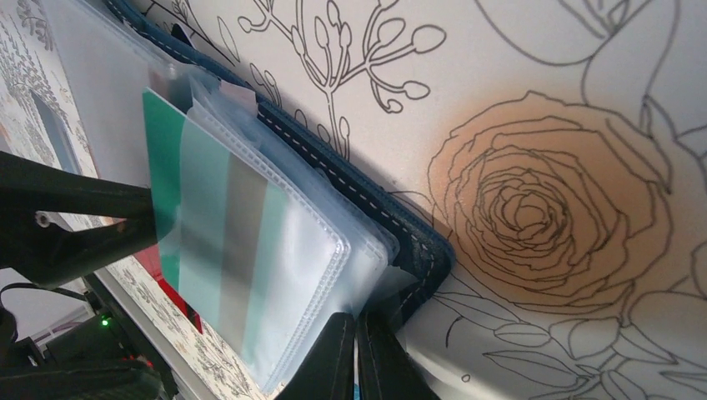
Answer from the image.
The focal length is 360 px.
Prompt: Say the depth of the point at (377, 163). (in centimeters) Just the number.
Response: 7.5

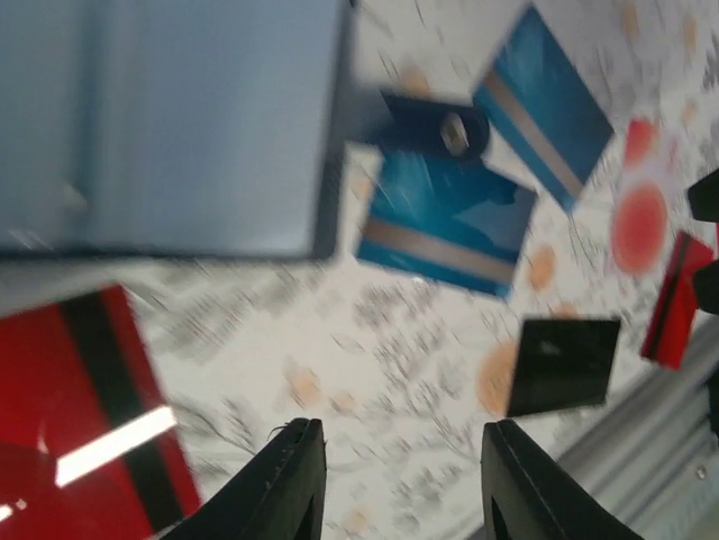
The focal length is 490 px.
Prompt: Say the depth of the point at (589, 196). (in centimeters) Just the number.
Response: 24.0

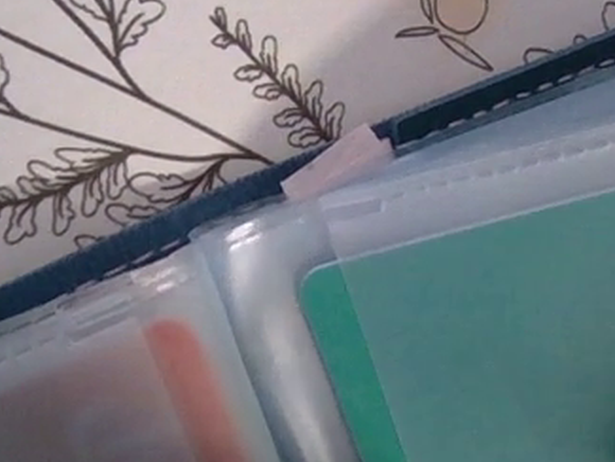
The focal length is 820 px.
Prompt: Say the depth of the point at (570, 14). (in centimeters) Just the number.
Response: 9.7

